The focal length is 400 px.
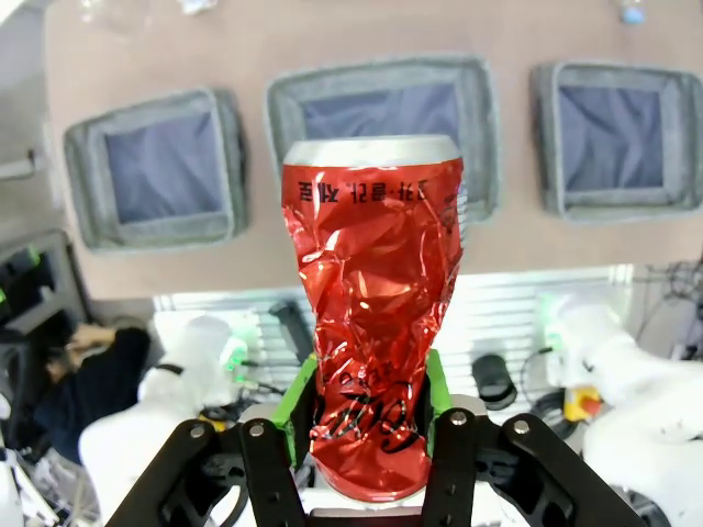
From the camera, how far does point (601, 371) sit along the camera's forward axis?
0.585m

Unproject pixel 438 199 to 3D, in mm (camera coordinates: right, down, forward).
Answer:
(23, -19, 102)

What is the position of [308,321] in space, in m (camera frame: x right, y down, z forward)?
(-0.085, 0.098, 0.830)

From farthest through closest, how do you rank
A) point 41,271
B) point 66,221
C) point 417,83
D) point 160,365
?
point 66,221
point 41,271
point 160,365
point 417,83

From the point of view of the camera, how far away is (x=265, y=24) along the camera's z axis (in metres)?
0.495

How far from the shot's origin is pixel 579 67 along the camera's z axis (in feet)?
1.475

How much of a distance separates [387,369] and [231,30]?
1.889ft

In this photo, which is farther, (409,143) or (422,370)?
(422,370)

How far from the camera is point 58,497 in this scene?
5.133 ft

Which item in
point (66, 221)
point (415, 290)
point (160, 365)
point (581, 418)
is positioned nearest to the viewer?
point (415, 290)

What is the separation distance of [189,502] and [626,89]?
2.271ft

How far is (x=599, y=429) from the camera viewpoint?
0.467m

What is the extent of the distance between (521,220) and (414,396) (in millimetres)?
521

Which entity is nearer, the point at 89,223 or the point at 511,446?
the point at 511,446

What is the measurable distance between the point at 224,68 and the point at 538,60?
459mm

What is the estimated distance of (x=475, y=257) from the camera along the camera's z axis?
1.958 ft

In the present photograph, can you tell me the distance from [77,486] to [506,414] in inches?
93.16

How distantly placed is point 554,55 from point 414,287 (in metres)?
0.562

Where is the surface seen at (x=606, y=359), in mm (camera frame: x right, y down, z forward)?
(440, 147, 580)

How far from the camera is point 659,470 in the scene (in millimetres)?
380

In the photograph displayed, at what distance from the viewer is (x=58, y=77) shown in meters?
0.533

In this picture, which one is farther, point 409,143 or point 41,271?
point 41,271

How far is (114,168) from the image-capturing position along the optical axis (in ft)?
1.920
